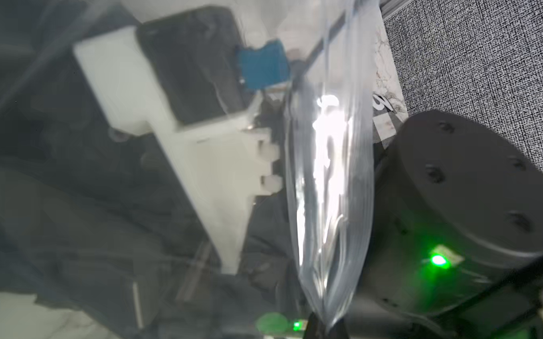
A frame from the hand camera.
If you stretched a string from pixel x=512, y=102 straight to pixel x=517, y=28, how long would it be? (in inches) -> 4.8 in
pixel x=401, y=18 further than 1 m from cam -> no
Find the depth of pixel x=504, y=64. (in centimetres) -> 43.4 cm
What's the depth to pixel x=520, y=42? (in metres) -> 0.413 m
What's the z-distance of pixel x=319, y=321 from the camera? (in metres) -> 0.084 m
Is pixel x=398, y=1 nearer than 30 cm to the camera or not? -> no
